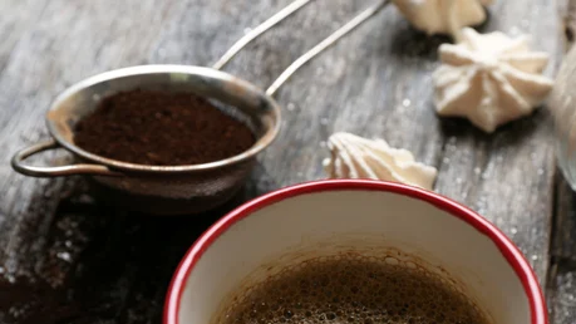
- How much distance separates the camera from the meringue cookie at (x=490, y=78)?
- Approx. 439 millimetres.
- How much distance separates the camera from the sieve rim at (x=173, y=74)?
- Approx. 434 millimetres.
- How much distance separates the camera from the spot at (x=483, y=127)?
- Approx. 437 millimetres.
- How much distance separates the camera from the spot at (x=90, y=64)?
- Approx. 460 millimetres.
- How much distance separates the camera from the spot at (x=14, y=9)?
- Approx. 482 millimetres.
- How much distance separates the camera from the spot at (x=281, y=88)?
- Approx. 452 millimetres.
